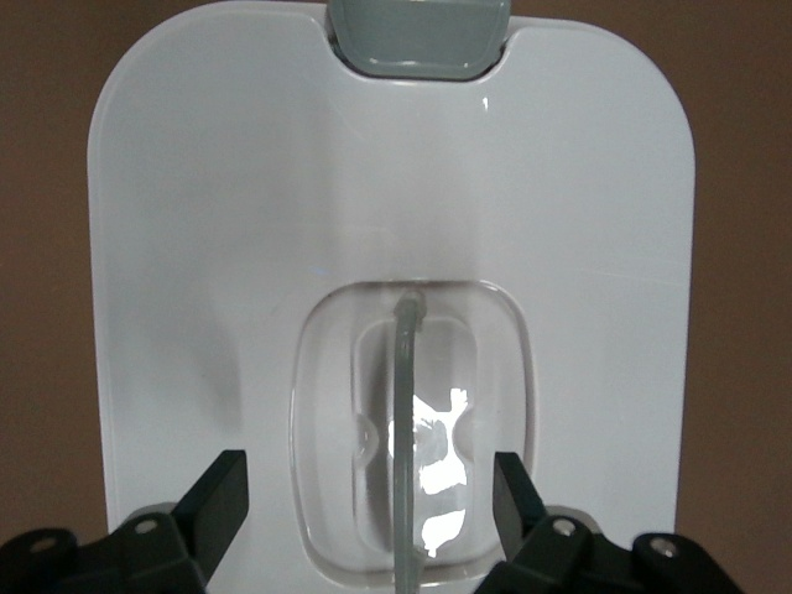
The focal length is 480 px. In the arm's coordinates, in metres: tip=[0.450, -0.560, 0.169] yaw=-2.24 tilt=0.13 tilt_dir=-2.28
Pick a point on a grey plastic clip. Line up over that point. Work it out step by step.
Grey plastic clip: pixel (438, 40)
Going straight down, the gripper lands at: (366, 458)
Error right in the image ≈ 0.028 m
Error up in the image ≈ 0.152 m
Image right, in the arm's axes = (cos(yaw), sin(yaw)) = (cos(-2.24), sin(-2.24)) = (-0.620, -0.784)
Image up, in the arm's axes = (-sin(yaw), cos(yaw)) = (0.784, -0.620)
Move = error right * image right + error up * image up = 0.028 * (-0.620, -0.784) + 0.152 * (0.784, -0.620) = (0.102, -0.116) m
Target = tip + move = (0.450, -0.560) + (0.102, -0.116) = (0.552, -0.676) m
Length of the move = sqrt(0.102^2 + (-0.116)^2) = 0.154 m
Lined up already (within 0.02 m)? 0.154 >= 0.02, so no
